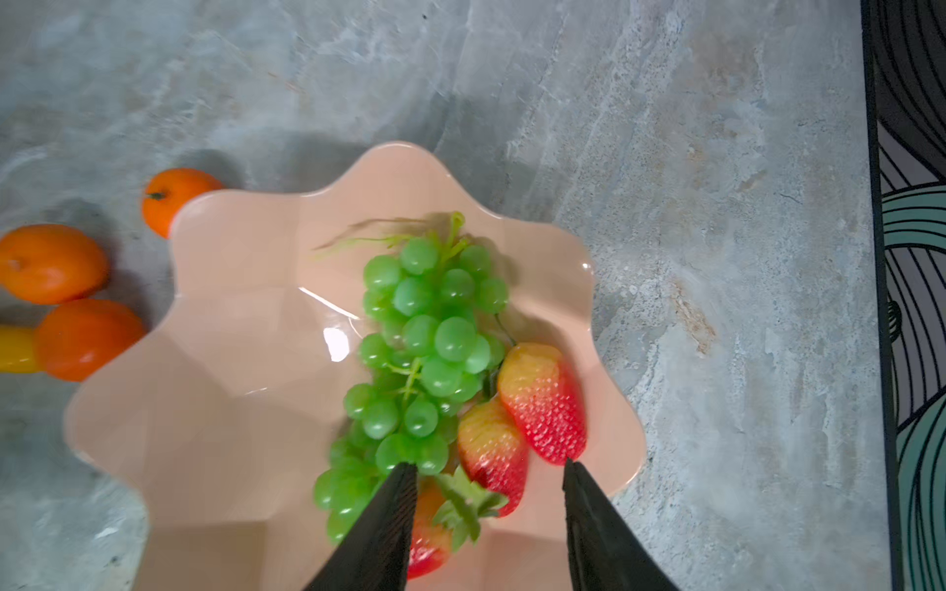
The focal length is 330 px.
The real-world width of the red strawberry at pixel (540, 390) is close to 37 millimeters.
